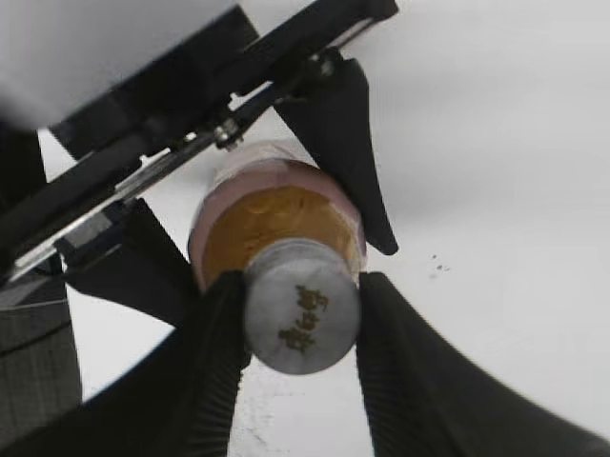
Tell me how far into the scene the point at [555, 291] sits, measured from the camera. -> 36.1 centimeters
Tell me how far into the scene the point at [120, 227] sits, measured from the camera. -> 14.0 centimeters
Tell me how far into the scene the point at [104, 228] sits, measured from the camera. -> 14.2 centimeters
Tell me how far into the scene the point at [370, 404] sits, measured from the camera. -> 10.2 centimeters
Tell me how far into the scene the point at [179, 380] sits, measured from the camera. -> 7.3 centimeters
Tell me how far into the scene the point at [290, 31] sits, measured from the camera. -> 13.8 centimeters
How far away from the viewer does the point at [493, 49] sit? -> 31.9 centimeters
